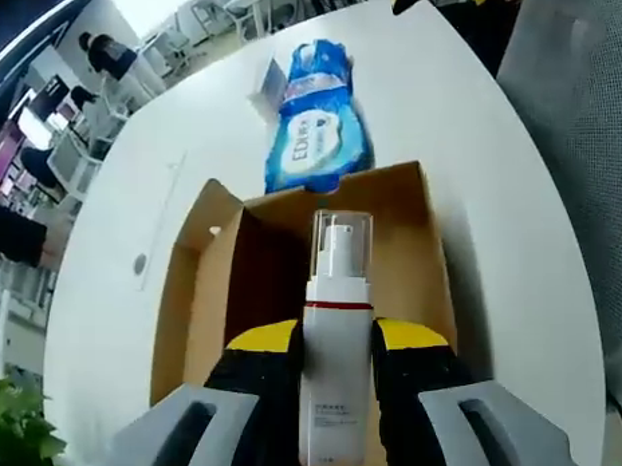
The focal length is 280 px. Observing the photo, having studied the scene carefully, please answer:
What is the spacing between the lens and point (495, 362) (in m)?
0.178

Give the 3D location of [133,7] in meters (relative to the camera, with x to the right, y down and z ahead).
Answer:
(-3.466, -3.896, 3.149)

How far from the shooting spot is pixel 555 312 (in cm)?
16.6

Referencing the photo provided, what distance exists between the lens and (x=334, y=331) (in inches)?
4.14

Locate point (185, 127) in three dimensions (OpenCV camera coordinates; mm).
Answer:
(-304, -238, 594)

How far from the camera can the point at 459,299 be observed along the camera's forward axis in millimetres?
215

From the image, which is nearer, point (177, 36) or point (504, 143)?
point (504, 143)

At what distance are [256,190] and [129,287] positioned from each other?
0.974 feet

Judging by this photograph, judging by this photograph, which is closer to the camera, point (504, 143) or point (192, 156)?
point (504, 143)

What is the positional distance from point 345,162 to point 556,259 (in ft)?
0.789

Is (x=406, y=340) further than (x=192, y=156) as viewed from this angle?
No

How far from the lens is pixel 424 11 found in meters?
0.442

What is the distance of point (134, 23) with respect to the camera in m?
3.438

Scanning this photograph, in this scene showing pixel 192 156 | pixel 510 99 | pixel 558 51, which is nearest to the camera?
pixel 558 51

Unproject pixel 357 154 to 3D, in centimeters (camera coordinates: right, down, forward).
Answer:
(5.0, -8.6, 30.0)

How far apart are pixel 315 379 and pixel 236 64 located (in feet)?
2.582

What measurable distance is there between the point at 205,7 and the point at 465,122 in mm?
5200

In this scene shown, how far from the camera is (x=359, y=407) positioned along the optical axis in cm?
9.5

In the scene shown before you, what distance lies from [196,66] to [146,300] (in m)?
4.123

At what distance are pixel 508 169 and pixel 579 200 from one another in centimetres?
9.4

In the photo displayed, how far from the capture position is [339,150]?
0.310 m

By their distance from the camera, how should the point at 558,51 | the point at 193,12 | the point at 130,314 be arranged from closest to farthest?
the point at 558,51 → the point at 130,314 → the point at 193,12

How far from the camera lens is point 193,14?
136.26 inches
